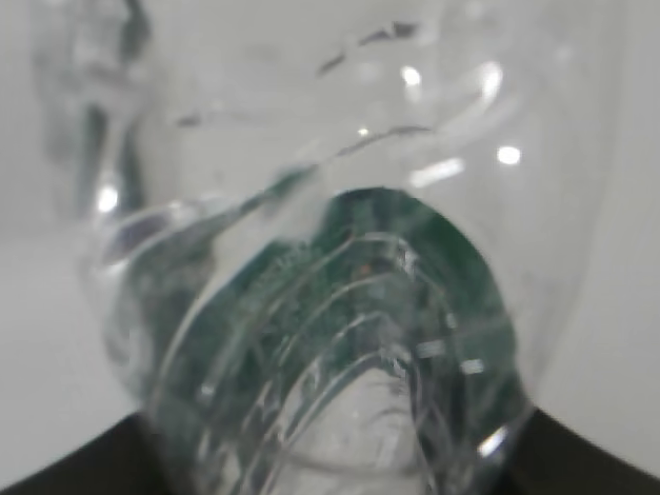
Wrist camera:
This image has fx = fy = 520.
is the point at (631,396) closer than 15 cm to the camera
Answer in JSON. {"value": false}
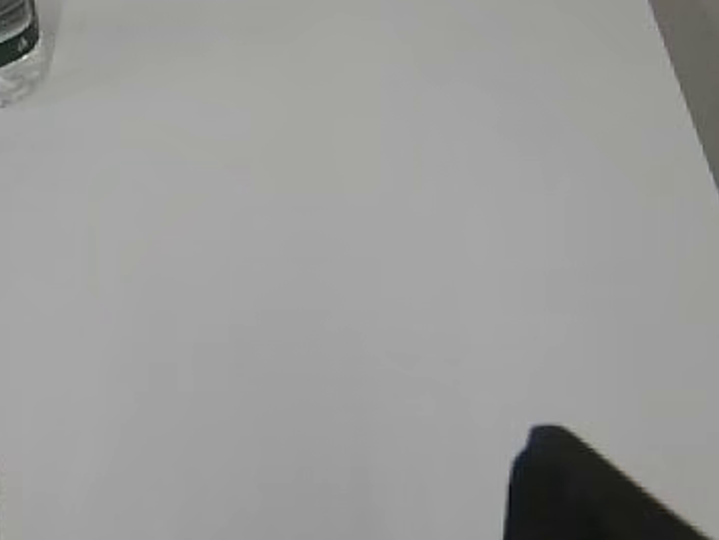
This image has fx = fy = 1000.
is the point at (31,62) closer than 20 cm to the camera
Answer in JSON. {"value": false}
